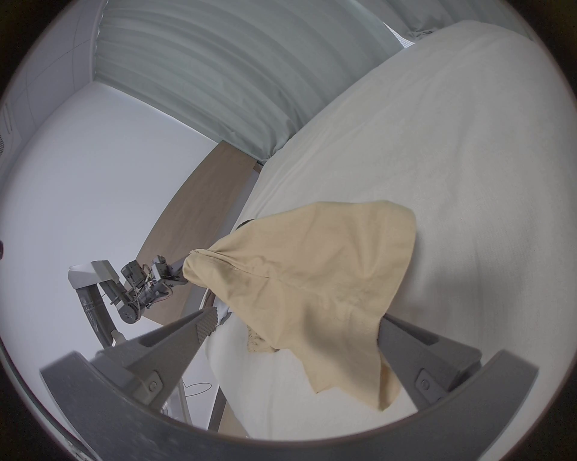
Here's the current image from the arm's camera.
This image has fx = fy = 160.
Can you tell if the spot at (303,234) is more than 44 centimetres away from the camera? no
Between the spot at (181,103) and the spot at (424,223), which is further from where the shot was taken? the spot at (181,103)
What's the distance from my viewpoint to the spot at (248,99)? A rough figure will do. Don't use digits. ninety-four centimetres
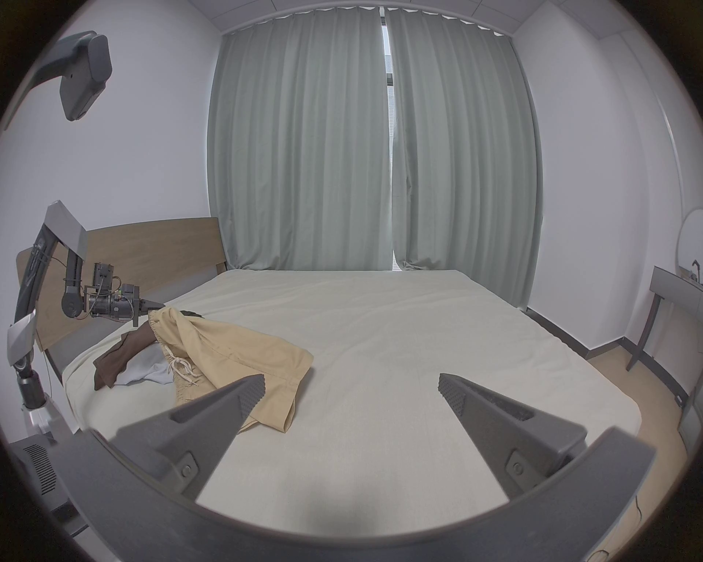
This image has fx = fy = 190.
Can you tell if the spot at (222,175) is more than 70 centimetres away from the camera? yes
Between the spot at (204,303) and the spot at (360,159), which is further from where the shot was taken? the spot at (360,159)
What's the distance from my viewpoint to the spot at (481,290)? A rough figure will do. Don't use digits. one hundred centimetres
